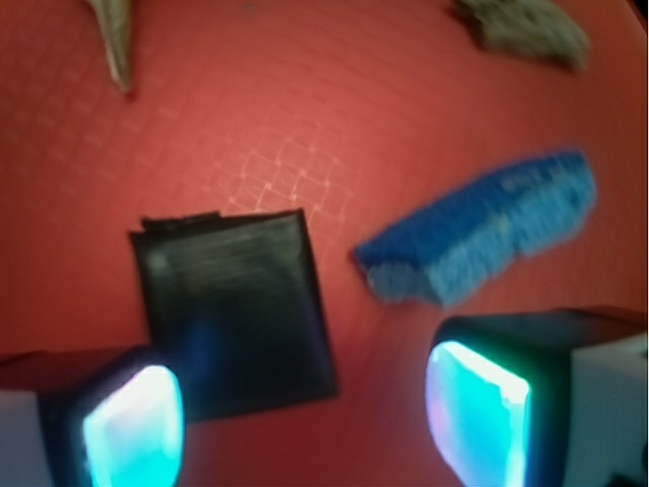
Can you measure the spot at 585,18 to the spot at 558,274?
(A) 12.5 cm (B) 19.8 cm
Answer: A
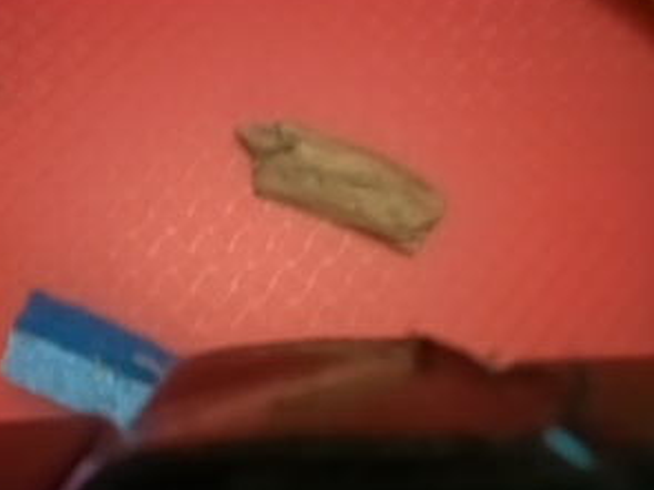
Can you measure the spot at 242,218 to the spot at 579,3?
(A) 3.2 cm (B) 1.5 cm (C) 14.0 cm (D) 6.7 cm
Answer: C
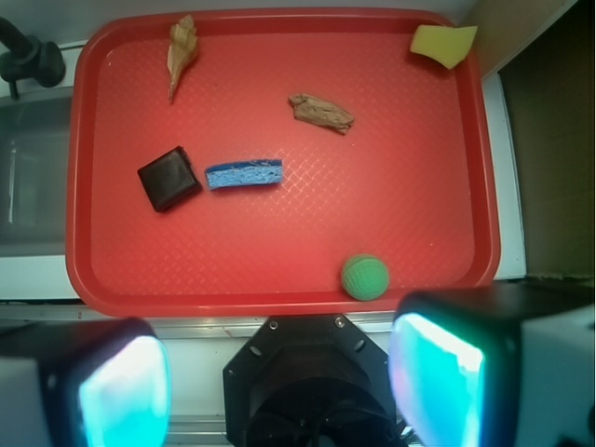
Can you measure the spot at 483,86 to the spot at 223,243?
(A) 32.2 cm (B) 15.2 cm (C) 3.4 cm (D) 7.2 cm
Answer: A
